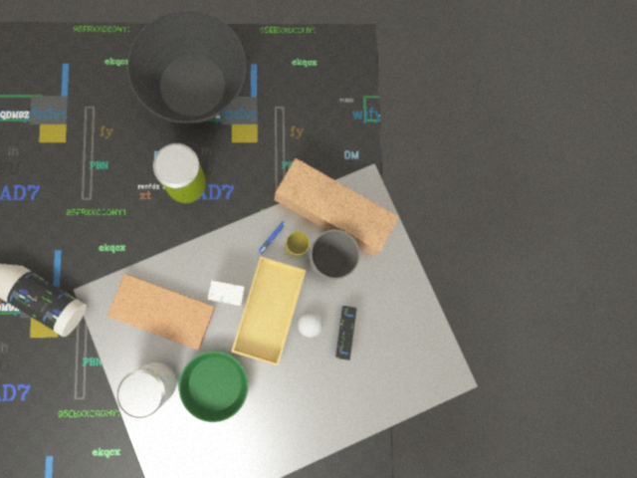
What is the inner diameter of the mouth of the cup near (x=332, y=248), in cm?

7.1cm

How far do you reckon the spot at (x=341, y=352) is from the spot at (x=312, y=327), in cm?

6.1cm

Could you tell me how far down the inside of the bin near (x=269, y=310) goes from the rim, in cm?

3.6cm

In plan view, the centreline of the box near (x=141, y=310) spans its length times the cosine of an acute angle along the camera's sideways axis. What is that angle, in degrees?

19°

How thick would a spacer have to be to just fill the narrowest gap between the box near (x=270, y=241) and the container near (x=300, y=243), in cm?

1.6cm

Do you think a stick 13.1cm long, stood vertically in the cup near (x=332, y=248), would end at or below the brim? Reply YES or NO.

NO

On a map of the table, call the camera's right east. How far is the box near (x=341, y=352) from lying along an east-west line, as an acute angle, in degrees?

82°

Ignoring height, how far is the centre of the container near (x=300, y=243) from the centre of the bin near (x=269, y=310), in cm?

11.6cm

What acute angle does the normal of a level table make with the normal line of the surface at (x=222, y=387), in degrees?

0°

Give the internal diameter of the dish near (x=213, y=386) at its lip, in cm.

10.2cm

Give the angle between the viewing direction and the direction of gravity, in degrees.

10°

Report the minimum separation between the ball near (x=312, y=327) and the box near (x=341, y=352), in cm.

3.0cm

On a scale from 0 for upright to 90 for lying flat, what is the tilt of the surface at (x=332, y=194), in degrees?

90°

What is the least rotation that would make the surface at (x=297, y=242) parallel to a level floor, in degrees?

1°

